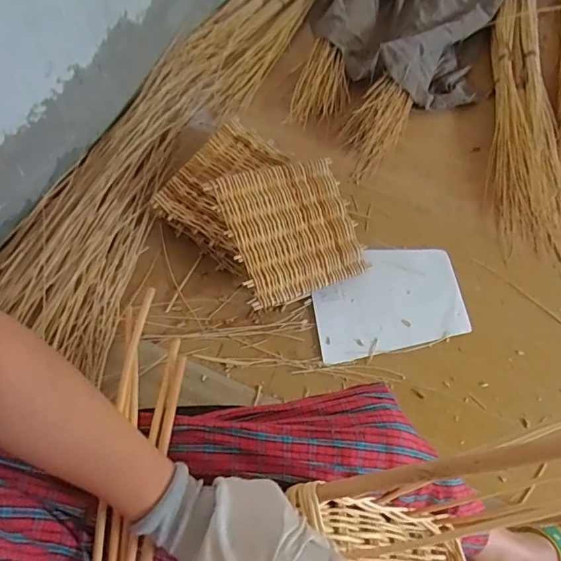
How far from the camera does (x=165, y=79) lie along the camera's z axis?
1.177 meters

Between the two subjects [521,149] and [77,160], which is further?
[521,149]

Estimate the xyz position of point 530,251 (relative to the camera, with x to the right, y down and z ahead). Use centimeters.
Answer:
(59.0, -6.8, 111.3)

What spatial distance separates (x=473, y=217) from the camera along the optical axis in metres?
1.163

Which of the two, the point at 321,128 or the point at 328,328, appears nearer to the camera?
the point at 328,328

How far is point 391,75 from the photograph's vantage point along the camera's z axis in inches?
49.42

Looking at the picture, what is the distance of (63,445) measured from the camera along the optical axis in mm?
348

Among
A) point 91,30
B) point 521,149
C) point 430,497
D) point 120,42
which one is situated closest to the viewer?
point 430,497

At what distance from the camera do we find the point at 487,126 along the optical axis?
4.330 ft

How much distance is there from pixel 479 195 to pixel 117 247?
0.873 meters

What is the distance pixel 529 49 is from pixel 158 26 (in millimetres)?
1092

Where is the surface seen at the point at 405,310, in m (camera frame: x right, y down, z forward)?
(0.266, 0.064, 1.006)

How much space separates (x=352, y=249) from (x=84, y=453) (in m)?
0.767

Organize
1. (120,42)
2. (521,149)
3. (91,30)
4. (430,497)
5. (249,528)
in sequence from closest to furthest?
(249,528)
(430,497)
(91,30)
(120,42)
(521,149)

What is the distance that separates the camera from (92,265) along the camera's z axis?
90.7 centimetres

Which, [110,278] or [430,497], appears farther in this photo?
[110,278]

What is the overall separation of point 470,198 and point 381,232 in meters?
0.260

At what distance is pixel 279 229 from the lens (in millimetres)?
958

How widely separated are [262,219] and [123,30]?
1.648ft

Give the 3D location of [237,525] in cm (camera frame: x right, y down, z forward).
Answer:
(-3.2, 18.5, 35.6)

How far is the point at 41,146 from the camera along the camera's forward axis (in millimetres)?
917

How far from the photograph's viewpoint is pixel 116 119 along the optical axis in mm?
1114

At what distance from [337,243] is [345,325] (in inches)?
6.91
